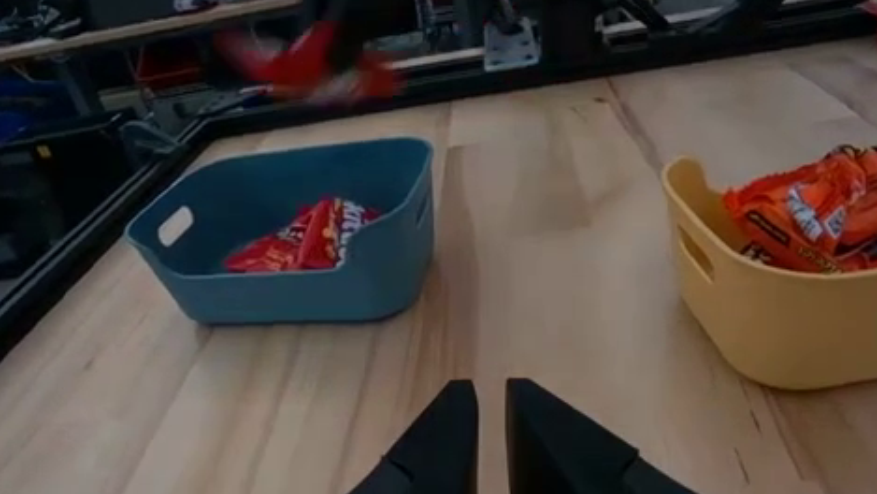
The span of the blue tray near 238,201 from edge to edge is 15.6 cm.
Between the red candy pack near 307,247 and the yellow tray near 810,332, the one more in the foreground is the yellow tray.
